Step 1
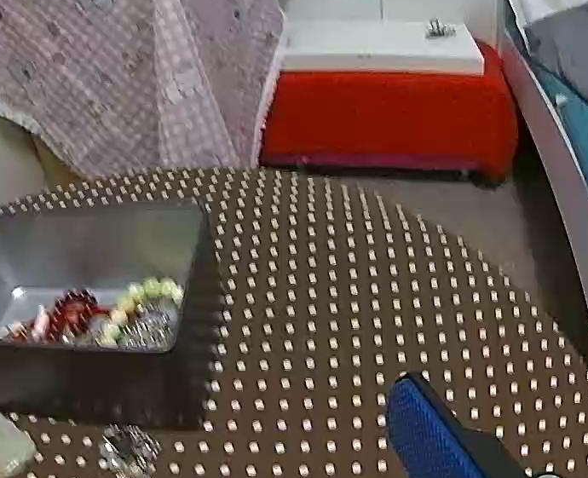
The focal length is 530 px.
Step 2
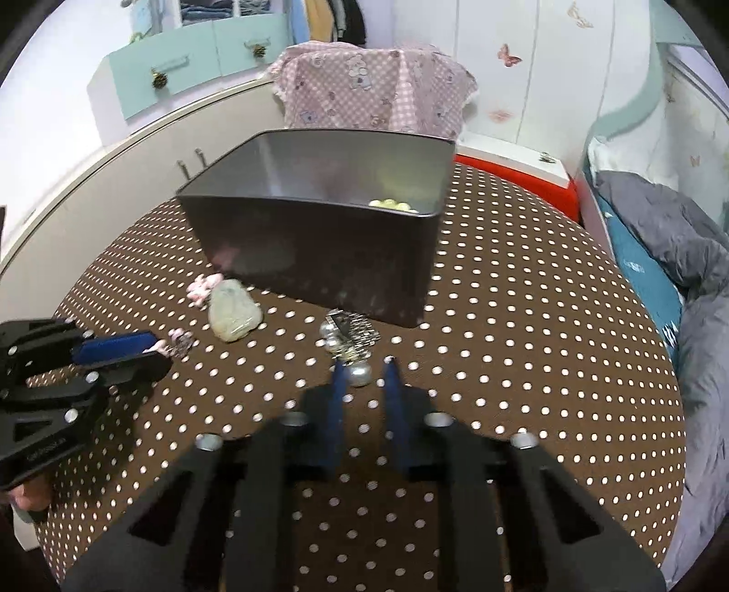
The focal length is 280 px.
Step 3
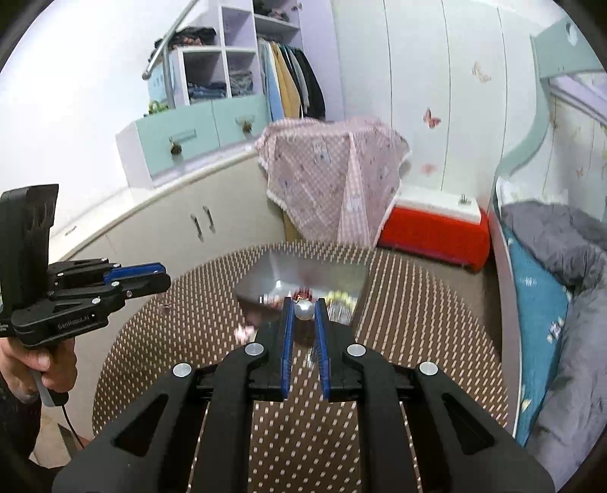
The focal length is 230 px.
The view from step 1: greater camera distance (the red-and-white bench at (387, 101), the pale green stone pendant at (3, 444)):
red-and-white bench
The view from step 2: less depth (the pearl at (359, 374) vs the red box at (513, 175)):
pearl
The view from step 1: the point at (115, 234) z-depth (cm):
28
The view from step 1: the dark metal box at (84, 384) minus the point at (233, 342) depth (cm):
-6
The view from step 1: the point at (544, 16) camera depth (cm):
119
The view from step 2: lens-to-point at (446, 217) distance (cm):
20
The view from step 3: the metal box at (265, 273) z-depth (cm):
33
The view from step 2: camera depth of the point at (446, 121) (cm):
99
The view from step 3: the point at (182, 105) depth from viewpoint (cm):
76
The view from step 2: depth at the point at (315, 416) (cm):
8
